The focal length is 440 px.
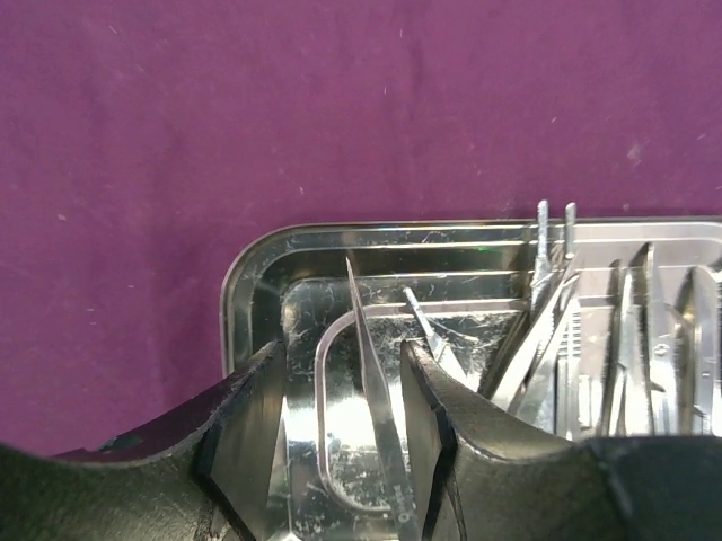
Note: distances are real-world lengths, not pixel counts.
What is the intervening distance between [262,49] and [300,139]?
0.130 feet

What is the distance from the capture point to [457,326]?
19.1 centimetres

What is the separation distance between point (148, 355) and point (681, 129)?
0.829 ft

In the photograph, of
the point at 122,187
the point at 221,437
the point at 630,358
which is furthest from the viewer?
the point at 630,358

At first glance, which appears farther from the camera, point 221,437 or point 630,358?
point 630,358

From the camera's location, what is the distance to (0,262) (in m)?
0.175

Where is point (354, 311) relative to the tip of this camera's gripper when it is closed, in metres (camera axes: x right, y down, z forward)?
(0.002, -0.008, 0.039)

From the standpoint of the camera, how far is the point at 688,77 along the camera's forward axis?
0.636 ft

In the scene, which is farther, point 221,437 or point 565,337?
point 565,337

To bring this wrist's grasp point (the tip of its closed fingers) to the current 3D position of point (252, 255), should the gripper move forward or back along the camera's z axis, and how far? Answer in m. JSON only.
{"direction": "forward", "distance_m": 0.032}

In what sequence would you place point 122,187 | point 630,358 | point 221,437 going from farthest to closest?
point 630,358 → point 122,187 → point 221,437

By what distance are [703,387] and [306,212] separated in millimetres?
197

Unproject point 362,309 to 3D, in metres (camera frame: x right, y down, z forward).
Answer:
(-0.002, 0.015, 0.188)

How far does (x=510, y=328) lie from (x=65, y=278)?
0.188 metres

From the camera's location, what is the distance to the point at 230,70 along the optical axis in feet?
0.585

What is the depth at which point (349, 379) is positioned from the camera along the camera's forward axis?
0.189 meters

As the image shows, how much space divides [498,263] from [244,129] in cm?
12.1

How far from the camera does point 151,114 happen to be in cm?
17.7

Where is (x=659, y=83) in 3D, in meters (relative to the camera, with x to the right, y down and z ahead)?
(0.129, -0.085, 0.193)

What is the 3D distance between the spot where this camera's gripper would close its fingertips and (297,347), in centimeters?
4.4

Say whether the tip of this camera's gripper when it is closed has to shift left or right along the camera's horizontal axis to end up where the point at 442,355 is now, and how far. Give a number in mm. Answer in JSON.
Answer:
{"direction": "right", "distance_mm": 41}

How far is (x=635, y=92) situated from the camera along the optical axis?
19.2 cm

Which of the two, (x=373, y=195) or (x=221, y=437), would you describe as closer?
(x=221, y=437)

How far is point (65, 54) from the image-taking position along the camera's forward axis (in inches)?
6.80

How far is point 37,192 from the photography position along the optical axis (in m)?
0.175

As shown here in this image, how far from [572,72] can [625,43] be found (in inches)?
1.08

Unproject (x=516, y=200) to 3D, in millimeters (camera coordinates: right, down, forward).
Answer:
(64, -32, 192)
